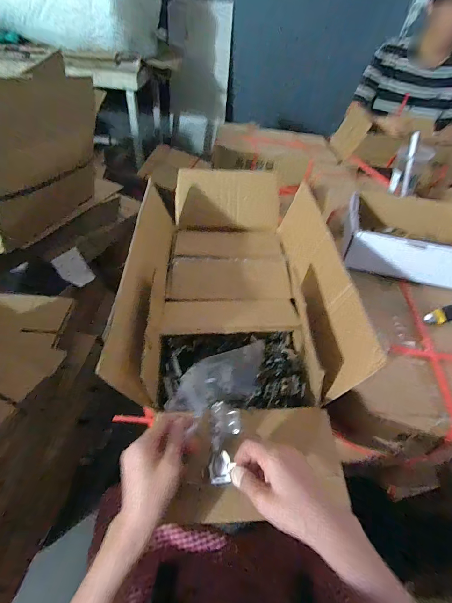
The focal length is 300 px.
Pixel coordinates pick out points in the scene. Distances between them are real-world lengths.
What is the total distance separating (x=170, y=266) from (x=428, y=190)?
3.917 ft

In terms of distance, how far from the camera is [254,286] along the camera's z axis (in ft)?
2.188

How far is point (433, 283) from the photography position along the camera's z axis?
2.179ft

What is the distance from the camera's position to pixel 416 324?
0.619 metres

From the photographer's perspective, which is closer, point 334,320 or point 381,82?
point 334,320

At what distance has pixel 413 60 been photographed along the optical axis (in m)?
1.342

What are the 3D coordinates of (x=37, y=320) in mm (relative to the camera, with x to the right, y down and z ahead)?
(-411, 41, 639)

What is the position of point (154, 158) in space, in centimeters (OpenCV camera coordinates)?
(-52.3, -103.2, 212.7)

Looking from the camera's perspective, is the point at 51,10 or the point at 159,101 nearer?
the point at 51,10

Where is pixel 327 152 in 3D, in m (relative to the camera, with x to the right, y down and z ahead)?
(0.427, -0.626, 1.250)

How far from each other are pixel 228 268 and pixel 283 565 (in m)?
0.521

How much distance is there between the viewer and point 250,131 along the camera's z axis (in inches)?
52.64

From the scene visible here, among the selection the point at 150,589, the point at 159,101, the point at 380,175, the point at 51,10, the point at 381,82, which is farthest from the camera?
the point at 159,101

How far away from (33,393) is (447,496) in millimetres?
955

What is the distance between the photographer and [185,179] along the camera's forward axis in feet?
2.503

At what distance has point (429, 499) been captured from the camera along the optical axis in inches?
29.50

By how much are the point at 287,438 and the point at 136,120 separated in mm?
2233

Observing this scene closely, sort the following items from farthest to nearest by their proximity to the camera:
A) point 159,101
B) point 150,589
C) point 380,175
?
point 159,101, point 380,175, point 150,589

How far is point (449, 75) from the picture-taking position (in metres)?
1.355

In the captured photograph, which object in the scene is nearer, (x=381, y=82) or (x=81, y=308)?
(x=81, y=308)

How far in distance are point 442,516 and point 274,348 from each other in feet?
1.921

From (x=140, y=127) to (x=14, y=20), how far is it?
2.764 ft

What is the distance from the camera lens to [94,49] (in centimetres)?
178.5
